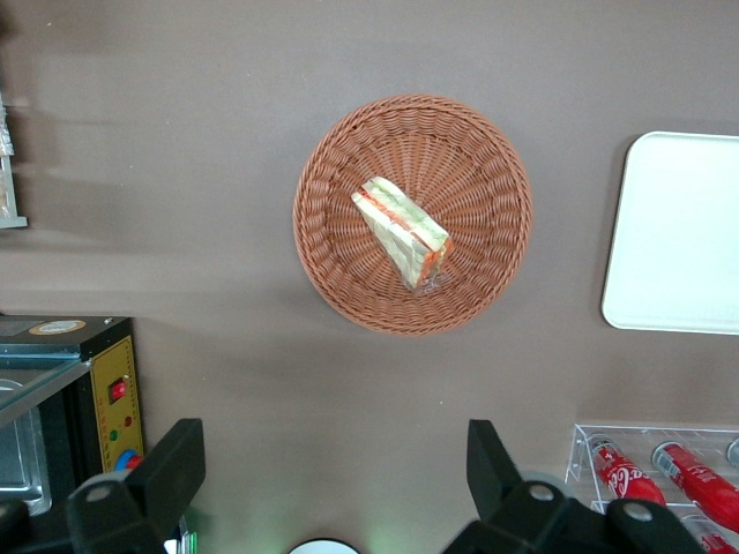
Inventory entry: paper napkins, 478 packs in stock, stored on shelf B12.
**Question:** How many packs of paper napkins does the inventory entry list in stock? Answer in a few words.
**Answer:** 478 packs

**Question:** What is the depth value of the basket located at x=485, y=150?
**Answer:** about 55.1 centimetres

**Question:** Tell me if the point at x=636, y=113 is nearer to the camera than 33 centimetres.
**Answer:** no

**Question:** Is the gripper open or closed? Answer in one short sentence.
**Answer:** The gripper is open.

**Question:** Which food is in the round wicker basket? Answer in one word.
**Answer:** Sandwich

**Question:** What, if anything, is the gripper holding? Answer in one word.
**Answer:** Nothing

